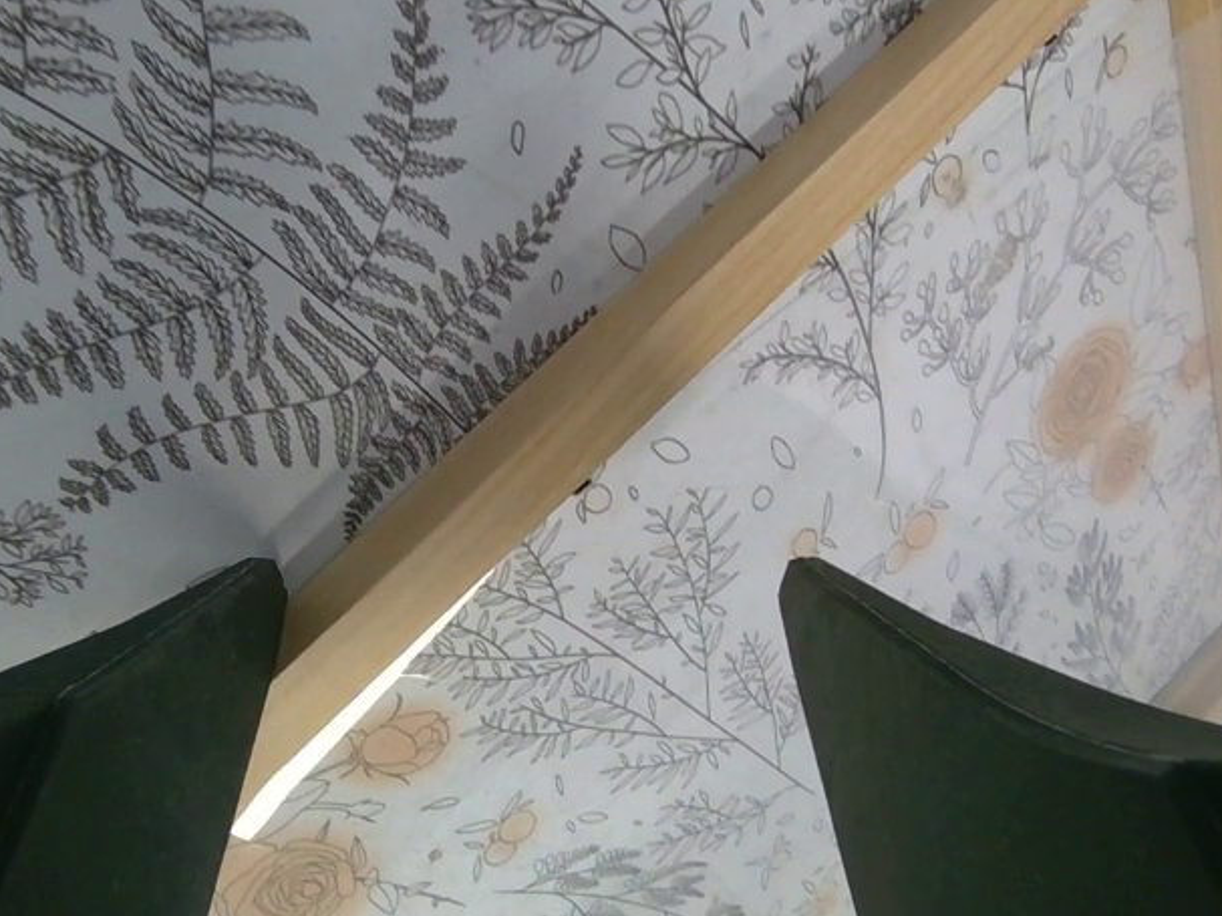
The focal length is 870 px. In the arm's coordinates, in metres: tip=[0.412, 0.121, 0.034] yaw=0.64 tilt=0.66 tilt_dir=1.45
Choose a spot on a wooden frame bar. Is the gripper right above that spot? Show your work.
Wooden frame bar: at (488, 494)
Going straight down, the gripper lands at: (506, 539)
Gap right in the picture ≈ -0.004 m
Gap up in the picture ≈ 0.009 m
Picture right, in the arm's axes = (cos(yaw), sin(yaw)) = (cos(0.64), sin(0.64)) = (0.802, 0.597)
Picture up, in the arm's axes = (-sin(yaw), cos(yaw)) = (-0.597, 0.802)
Move = gap right · picture right + gap up · picture up = -0.004 · (0.802, 0.597) + 0.009 · (-0.597, 0.802) = (-0.009, 0.005) m
New position = tip + move = (0.412, 0.121) + (-0.009, 0.005) = (0.403, 0.126) m
Distance to move = √((-0.009)² + 0.005²) = 0.010 m
Lined up (within 0.02 m)? 0.010 < 0.02, so yes
